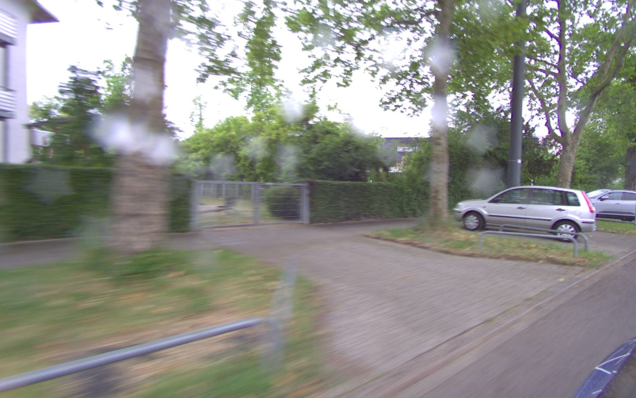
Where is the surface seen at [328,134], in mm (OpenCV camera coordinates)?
(456, -2799, 15994)

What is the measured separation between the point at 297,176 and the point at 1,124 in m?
12.9

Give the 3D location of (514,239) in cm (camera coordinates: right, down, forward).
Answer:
(493, 97, 890)

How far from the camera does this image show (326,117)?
19.4 metres

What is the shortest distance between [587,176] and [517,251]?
35.0 metres

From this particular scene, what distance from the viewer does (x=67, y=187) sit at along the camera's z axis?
7.31 metres

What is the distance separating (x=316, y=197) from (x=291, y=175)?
207 centimetres

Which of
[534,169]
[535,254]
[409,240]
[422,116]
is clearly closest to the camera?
[535,254]

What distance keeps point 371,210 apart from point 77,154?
30.0 ft

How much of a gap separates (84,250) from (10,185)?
3810 millimetres

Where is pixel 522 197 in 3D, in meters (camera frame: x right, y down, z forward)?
(6.20, -0.04, 10.74)

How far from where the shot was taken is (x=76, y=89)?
8072mm

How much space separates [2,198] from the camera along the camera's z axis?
22.0 feet

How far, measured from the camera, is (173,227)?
28.8 ft

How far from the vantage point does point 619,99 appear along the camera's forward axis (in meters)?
22.1

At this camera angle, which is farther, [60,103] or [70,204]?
[60,103]

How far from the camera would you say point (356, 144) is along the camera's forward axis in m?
17.0

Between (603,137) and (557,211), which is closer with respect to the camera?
(557,211)

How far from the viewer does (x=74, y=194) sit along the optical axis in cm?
739

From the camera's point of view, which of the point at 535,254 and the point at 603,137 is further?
the point at 603,137

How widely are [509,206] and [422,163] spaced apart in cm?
545

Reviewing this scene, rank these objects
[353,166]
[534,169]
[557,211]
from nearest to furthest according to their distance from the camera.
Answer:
[557,211]
[353,166]
[534,169]

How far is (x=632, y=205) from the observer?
1731 cm
